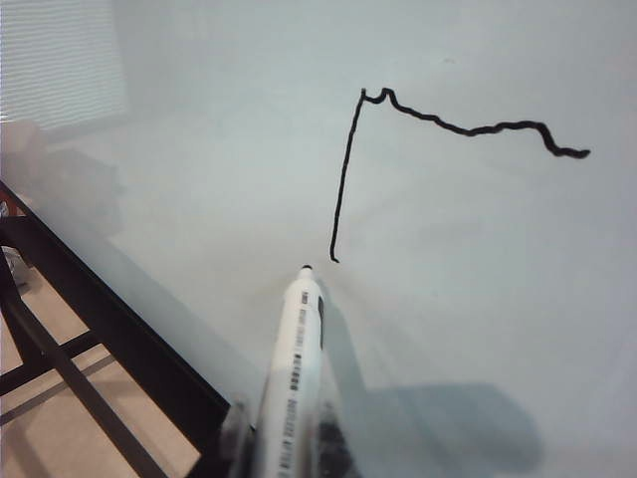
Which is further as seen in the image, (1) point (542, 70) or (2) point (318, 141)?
(2) point (318, 141)

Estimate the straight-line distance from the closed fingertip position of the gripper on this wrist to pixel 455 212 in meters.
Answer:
0.084

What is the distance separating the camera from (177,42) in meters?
0.217

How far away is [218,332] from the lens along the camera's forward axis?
1.019 ft

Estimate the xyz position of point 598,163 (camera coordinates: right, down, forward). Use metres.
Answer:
(0.067, -0.018, 0.112)

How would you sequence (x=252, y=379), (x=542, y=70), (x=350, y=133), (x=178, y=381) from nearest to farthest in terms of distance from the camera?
(x=542, y=70)
(x=350, y=133)
(x=252, y=379)
(x=178, y=381)

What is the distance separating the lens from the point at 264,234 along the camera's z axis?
0.740 feet

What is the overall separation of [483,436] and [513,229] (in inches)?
3.39

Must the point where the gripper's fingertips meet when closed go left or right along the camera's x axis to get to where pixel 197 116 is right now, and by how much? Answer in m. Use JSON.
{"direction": "left", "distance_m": 0.055}

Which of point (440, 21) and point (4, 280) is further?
point (4, 280)

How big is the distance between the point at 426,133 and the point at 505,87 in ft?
0.090

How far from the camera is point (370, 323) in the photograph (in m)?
0.193

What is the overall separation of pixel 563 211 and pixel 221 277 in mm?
203

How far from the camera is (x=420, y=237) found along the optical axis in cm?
15.8

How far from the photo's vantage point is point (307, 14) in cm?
15.7

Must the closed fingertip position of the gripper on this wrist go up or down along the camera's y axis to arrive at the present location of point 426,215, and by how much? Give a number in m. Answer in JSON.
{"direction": "up", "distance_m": 0.045}

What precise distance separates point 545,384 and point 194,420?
0.937 ft

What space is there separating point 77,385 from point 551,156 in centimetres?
107.1

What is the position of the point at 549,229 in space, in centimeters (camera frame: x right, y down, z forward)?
(6.2, -0.2, 12.6)

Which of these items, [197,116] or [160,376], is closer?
[197,116]

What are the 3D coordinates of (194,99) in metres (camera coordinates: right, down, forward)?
(-0.064, -0.069, 0.225)

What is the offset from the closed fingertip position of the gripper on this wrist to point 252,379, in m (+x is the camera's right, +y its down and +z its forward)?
(-0.039, 0.057, 0.205)

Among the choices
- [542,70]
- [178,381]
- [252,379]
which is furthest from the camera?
[178,381]

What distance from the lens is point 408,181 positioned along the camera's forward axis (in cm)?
15.3

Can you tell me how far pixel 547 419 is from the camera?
148 millimetres

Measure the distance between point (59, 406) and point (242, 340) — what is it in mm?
1002

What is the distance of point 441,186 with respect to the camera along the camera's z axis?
5.69 inches
